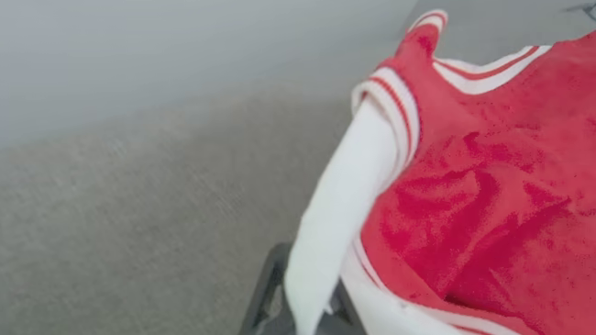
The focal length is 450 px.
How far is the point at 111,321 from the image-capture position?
168 mm

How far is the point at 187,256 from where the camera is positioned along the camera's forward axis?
19.3 centimetres

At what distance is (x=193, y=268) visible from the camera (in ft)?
0.625

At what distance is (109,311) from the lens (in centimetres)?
17.0

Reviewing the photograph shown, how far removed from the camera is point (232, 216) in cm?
21.2

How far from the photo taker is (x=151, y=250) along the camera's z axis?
0.189 m

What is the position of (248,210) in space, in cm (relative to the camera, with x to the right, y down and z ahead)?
(-2.4, 2.1, 21.7)

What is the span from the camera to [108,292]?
0.570 feet

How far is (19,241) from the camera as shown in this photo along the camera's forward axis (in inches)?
6.89

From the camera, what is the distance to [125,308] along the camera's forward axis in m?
0.172

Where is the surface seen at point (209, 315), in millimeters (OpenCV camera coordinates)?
(-36, 60, 181)
